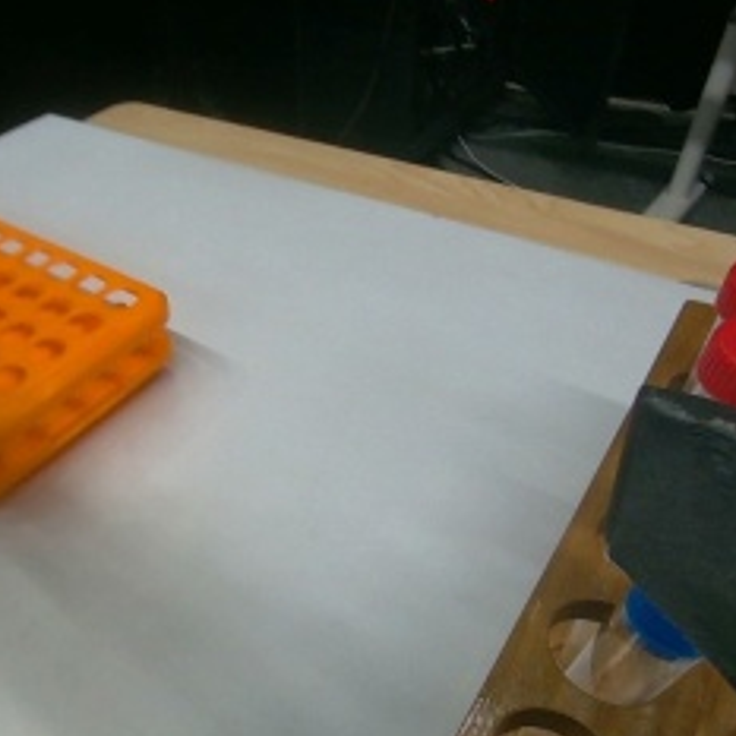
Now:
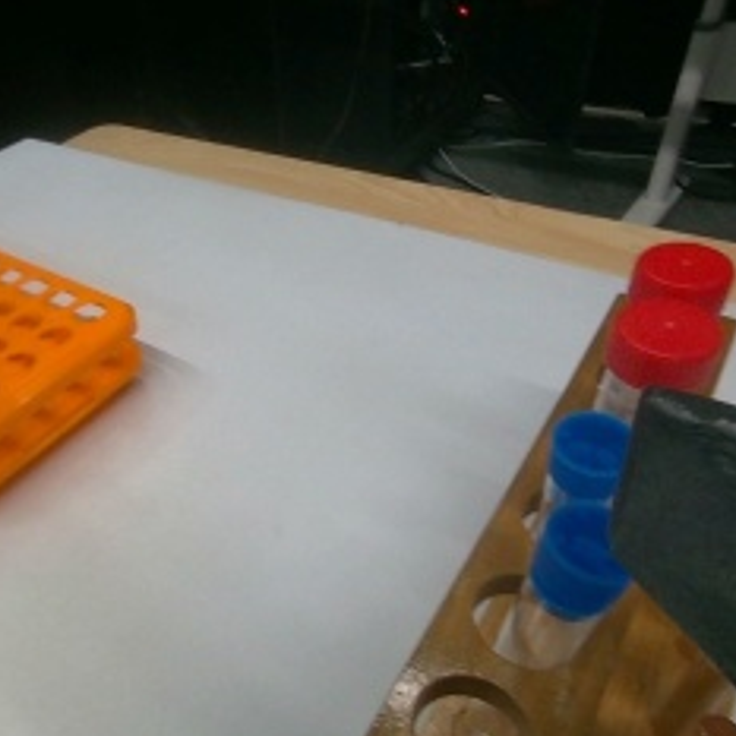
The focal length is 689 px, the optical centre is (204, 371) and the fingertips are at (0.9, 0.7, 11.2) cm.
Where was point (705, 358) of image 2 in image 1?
out of view
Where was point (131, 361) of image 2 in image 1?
[161, 350]
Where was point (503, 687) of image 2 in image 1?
[584, 722]
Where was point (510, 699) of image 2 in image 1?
out of view
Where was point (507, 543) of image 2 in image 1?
[579, 566]
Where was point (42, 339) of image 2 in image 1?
[71, 325]
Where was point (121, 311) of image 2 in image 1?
[153, 298]
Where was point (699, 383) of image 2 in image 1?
out of view
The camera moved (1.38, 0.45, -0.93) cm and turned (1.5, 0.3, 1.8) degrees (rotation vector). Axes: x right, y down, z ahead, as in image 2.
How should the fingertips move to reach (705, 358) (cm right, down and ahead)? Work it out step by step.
Match in image 1: out of view, so can't triangulate
Depth ≈ 14.3 cm
Right of the camera = (x - centre x) · depth / focal length = (705 - 204) · 14.3 / 689 = 10.4 cm
Down from the camera = (y - centre y) · depth / focal length = (358 - 371) · 14.3 / 689 = -0.3 cm
Offset = (right, down, depth) - fingertips = (10.4, -0.3, 14.3) - (0.9, 0.7, 11.2) = (9.5, -1.0, 3.1) cm
Would closing now pinch that exact spot? no
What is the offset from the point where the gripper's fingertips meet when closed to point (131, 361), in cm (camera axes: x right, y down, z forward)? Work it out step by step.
Match in image 1: (161, 350)
Lens distortion: small
Corrected for the turn = (161, 350) rotated by (-1.5, -0.3, -1.8) degrees = (157, 369)
Disparity in x = 157 - 131 = 26 px
Pixels from centre = 157 - 204 = -47 px
Depth = (focal length · move right - pixels from centre · move ahead) / disparity = (689 · 1.38 - (-47) · (-0.93)) / 26 = (950.82 - 43.71) / 26 = 907.11 / 26 = 34.9 cm
Right of the camera = (x - centre x) · depth / focal length = (131 - 204) · 34.9 / 689 = -3.7 cm
Down from the camera = (y - centre y) · depth / focal length = (361 - 371) · 34.9 / 689 = -0.5 cm
Offset = (right, down, depth) - fingertips = (-3.7, -0.5, 34.9) - (0.9, 0.7, 11.2) = (-4.6, -1.2, 23.7) cm
Would closing now pinch that exact spot? no
